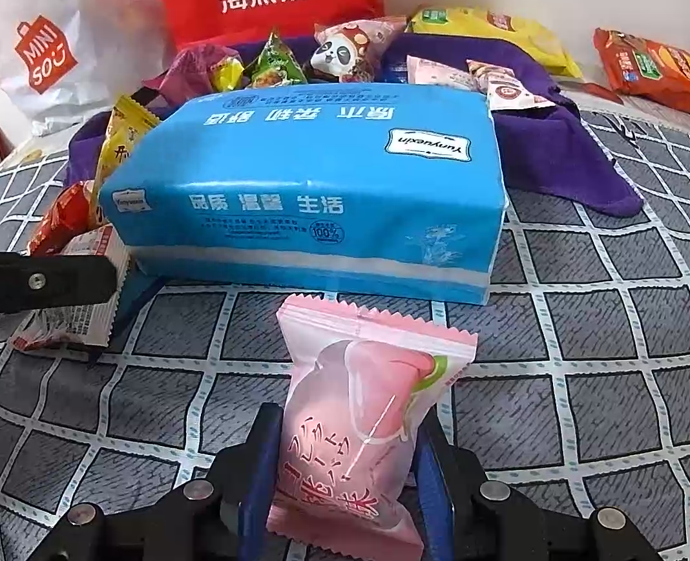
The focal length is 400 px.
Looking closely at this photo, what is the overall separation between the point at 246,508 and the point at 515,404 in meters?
0.094

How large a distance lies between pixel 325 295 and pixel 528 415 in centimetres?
9.1

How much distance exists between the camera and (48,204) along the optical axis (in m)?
0.253

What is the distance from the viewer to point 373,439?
8.8 cm

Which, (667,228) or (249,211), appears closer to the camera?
(249,211)

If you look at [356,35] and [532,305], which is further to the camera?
[356,35]

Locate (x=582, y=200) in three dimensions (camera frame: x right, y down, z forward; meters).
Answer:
(0.127, -0.045, 0.185)

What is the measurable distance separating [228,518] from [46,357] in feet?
0.487

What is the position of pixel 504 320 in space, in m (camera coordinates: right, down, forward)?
(0.061, 0.015, 0.144)

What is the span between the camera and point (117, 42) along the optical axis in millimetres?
337

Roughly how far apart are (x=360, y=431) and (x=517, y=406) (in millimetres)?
63

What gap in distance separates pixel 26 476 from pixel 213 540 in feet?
0.367

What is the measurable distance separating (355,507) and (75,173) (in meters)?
0.288

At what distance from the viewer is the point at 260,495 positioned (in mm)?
78

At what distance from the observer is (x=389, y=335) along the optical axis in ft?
0.310

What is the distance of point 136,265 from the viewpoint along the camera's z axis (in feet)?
0.597

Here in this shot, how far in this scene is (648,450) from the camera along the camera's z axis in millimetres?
99

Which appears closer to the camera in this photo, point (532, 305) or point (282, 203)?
point (282, 203)

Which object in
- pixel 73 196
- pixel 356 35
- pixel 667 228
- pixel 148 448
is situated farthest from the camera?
pixel 356 35

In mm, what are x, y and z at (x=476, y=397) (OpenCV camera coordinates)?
(44, 39, 125)

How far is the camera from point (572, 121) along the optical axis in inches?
6.89

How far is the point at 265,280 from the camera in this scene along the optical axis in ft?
0.535

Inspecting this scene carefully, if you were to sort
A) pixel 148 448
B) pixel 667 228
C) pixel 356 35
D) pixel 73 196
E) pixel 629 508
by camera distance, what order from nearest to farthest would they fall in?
pixel 629 508
pixel 148 448
pixel 667 228
pixel 73 196
pixel 356 35
